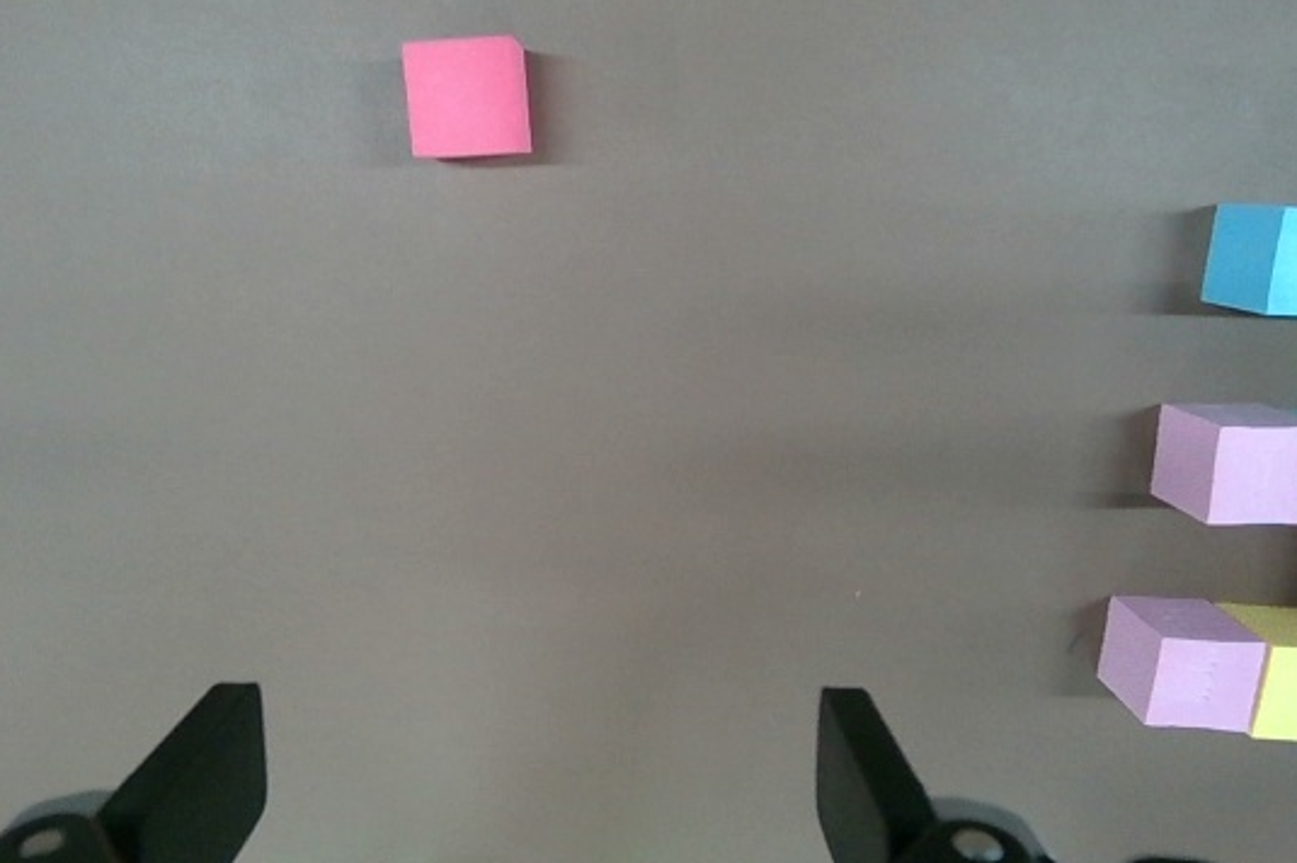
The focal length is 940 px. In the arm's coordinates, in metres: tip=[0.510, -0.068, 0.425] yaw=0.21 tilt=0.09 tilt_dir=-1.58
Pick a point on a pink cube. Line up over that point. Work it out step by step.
Pink cube: at (464, 83)
Where the gripper would land: (596, 363)
Error right in the image ≈ -0.067 m
Error up in the image ≈ 0.162 m
Image right, in the arm's axes = (cos(yaw), sin(yaw)) = (cos(0.21), sin(0.21)) = (0.978, 0.208)
Image up, in the arm's axes = (-sin(yaw), cos(yaw)) = (-0.208, 0.978)
Move = error right × image right + error up × image up = -0.067 × (0.978, 0.208) + 0.162 × (-0.208, 0.978) = (-0.099, 0.144) m
New position = tip + move = (0.510, -0.068) + (-0.099, 0.144) = (0.411, 0.076) m
Length of the move = √((-0.099)² + 0.144²) = 0.175 m
Lined up before moving (within 0.02 m)? 0.175 ≥ 0.02, so no
